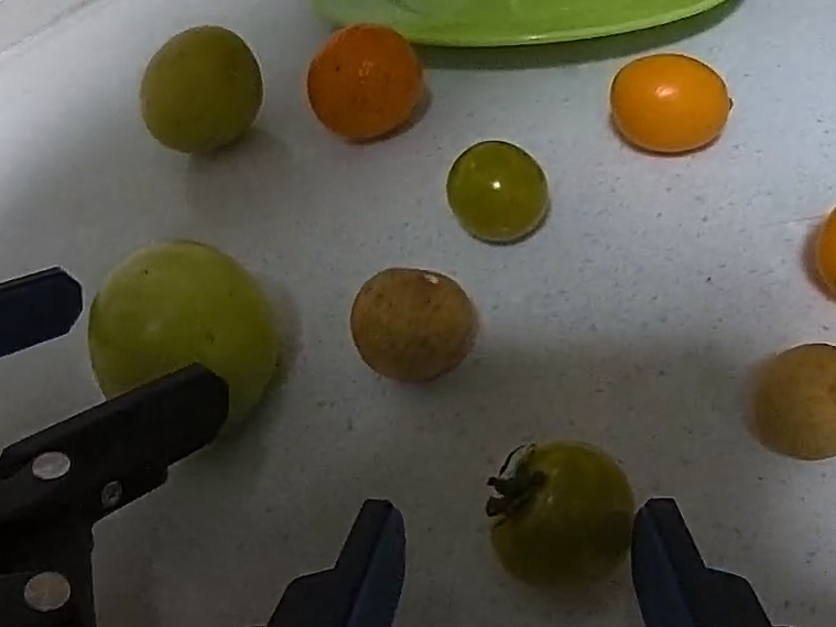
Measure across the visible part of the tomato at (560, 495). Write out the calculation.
Actual size ~ 2.8 cm
Opposite edges: (560, 442), (560, 585)
Apparent size = 585 - 442 = 143 px
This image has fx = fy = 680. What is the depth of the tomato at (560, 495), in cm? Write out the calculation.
Distance from the camera = focal length * actual size / apparent size = 680 * 2.8 / 143 = 13.3 cm
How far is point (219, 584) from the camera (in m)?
0.140
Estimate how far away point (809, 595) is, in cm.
12.8
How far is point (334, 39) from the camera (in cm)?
21.5
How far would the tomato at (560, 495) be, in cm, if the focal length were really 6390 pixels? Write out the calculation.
Distance from the camera = focal length * actual size / apparent size = 6390 * 2.8 / 143 = 125.1 cm
